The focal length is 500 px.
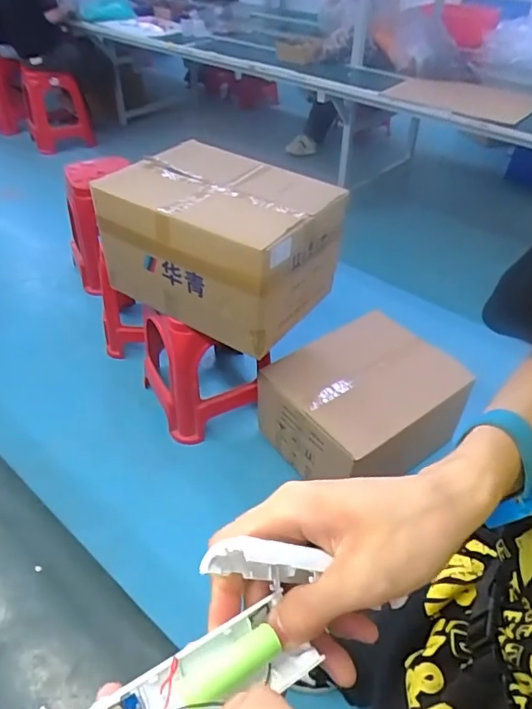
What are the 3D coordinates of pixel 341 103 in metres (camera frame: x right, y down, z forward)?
(0.319, -1.053, 2.112)

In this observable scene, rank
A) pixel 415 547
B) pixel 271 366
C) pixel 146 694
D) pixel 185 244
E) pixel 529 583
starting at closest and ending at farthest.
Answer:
pixel 146 694, pixel 415 547, pixel 529 583, pixel 185 244, pixel 271 366

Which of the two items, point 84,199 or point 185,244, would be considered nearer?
point 185,244

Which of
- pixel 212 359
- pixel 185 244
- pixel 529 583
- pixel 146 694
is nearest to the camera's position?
pixel 146 694

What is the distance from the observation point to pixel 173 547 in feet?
4.544

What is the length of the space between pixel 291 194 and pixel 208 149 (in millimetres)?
296

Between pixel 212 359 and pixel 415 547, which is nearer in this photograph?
pixel 415 547

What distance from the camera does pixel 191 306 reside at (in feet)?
3.981

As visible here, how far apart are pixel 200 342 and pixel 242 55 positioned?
5.125ft

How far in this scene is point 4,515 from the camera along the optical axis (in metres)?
0.592

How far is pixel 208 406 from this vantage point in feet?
4.769

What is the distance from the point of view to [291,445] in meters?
1.394

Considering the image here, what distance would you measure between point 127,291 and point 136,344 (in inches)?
15.99

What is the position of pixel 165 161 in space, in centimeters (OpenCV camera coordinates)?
(-26.1, -50.4, 131.0)

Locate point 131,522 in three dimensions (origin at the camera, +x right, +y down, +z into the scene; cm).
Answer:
(-37.0, 46.0, 138.0)

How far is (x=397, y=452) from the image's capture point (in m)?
1.241

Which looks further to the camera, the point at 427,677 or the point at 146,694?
the point at 427,677

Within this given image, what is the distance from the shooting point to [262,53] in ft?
7.470

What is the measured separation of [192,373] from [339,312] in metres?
0.844

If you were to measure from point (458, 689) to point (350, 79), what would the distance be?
2.218 meters

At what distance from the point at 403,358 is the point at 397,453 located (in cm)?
30.5

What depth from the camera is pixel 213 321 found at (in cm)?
120.0

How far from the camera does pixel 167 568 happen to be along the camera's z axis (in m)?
1.351
